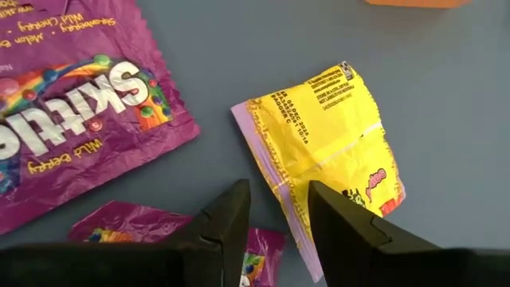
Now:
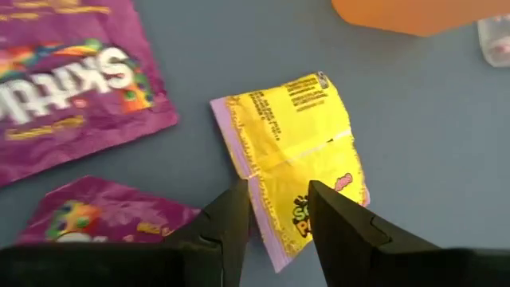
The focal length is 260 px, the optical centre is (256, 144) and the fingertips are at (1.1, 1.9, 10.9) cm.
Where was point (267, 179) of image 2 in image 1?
[297, 185]
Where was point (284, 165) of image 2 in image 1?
[314, 169]
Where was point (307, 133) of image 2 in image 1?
[336, 131]
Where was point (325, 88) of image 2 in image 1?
[350, 79]
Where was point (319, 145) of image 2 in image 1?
[350, 143]
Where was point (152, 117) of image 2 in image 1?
[171, 132]
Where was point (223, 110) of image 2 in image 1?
[245, 116]
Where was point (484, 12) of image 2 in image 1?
out of view
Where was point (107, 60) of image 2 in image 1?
[120, 77]
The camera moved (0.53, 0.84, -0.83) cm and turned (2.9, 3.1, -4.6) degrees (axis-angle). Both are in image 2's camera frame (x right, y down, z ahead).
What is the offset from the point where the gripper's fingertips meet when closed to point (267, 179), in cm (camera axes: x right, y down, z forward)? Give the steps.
Match in image 1: (297, 185)
Lens distortion: small
Corrected for the turn = (297, 185) rotated by (-2.9, -3.1, 4.6) degrees = (279, 201)
Parallax in y = 201 - 179 = 22 px
Pixels from centre = 201 - 144 = 57 px
Depth = (focal length · move down - pixels from centre · move ahead) / parallax = (260 · 0.84 - 57 · (-0.83)) / 22 = (218.4 - (-47.31)) / 22 = 265.71 / 22 = 12.1 cm
Right of the camera = (x - centre x) · depth / focal length = (267 - 256) · 12.1 / 260 = 0.5 cm
Down from the camera = (y - centre y) · depth / focal length = (179 - 144) · 12.1 / 260 = 1.6 cm
Offset = (right, down, depth) - fingertips = (0.5, 1.6, 12.1) - (1.1, 1.9, 10.9) = (-0.6, -0.3, 1.2) cm
Would closing now pinch that exact spot? maybe
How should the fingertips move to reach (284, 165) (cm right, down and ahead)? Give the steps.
Match in image 1: (314, 169)
Lens distortion: small
Corrected for the turn = (314, 169) rotated by (-2.9, -3.1, 4.6) degrees = (297, 186)
Parallax in y = 186 - 165 = 21 px
Pixels from centre = 186 - 144 = 42 px
Depth = (focal length · move down - pixels from centre · move ahead) / parallax = (260 · 0.84 - 42 · (-0.83)) / 21 = (218.4 - (-34.86)) / 21 = 253.26 / 21 = 12.1 cm
Right of the camera = (x - centre x) · depth / focal length = (284 - 256) · 12.1 / 260 = 1.3 cm
Down from the camera = (y - centre y) · depth / focal length = (165 - 144) · 12.1 / 260 = 1.0 cm
Offset = (right, down, depth) - fingertips = (1.3, 1.0, 12.1) - (1.1, 1.9, 10.9) = (0.2, -0.9, 1.2) cm
Would closing now pinch that exact spot? maybe
